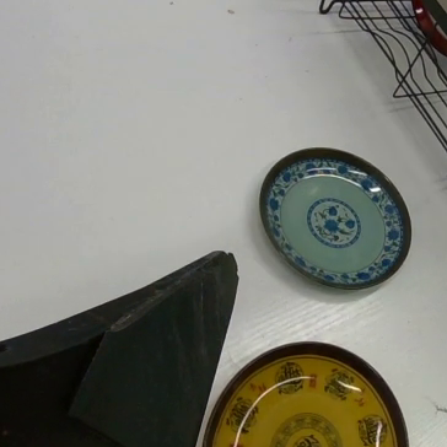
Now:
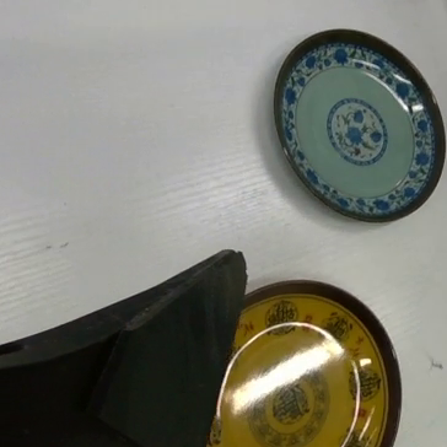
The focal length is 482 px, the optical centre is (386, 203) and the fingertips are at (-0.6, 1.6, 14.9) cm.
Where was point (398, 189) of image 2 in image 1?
[376, 262]
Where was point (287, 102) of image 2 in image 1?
[272, 209]
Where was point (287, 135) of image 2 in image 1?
[274, 233]
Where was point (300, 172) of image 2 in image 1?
[289, 259]
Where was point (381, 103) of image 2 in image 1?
[350, 198]
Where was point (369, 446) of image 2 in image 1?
out of view
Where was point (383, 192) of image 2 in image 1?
[363, 266]
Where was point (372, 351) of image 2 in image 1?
[375, 399]
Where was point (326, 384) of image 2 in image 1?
[337, 434]
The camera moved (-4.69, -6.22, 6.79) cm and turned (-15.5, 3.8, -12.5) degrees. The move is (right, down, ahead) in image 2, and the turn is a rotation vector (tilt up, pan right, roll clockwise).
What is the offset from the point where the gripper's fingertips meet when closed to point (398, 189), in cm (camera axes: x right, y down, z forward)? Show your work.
Same point in image 1: (376, 262)
Lens distortion: small
With the camera's turn undone = (376, 262) rotated by (15.5, -3.8, 12.5) degrees = (346, 125)
Parallax in y = 125 - 189 = -64 px
Pixels from centre = 125 - 203 = -78 px
Depth = (focal length * move down - pixels from centre * move ahead) / parallax = (482 * (-6.22) - (-78) * 6.79) / (-64) = (-2998.04 - (-529.62)) / (-64) = -2468.42 / (-64) = 38.6 cm
Right of the camera = (x - centre x) * depth / focal length = (398 - 386) * 38.6 / 482 = 1.0 cm
Down from the camera = (y - centre y) * depth / focal length = (189 - 203) * 38.6 / 482 = -1.1 cm
From the fingertips = (right, down, depth) - fingertips = (1.0, -1.1, 38.6) - (-0.6, 1.6, 14.9) = (1.6, -2.7, 23.7) cm
Between the fingers? no
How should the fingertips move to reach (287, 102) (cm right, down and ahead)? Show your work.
Same point in image 1: (272, 209)
Lens distortion: small
With the camera's turn undone = (272, 209) rotated by (15.5, -3.8, 12.5) degrees = (248, 45)
Parallax in y = 45 - 102 = -57 px
Pixels from centre = 45 - 203 = -158 px
Depth = (focal length * move down - pixels from centre * move ahead) / parallax = (482 * (-6.22) - (-158) * 6.79) / (-57) = (-2998.04 - (-1072.82)) / (-57) = -1925.22 / (-57) = 33.8 cm
Right of the camera = (x - centre x) * depth / focal length = (287 - 386) * 33.8 / 482 = -6.9 cm
Down from the camera = (y - centre y) * depth / focal length = (102 - 203) * 33.8 / 482 = -7.1 cm
From the fingertips = (right, down, depth) - fingertips = (-6.9, -7.1, 33.8) - (-0.6, 1.6, 14.9) = (-6.3, -8.7, 18.9) cm
Between the fingers? no
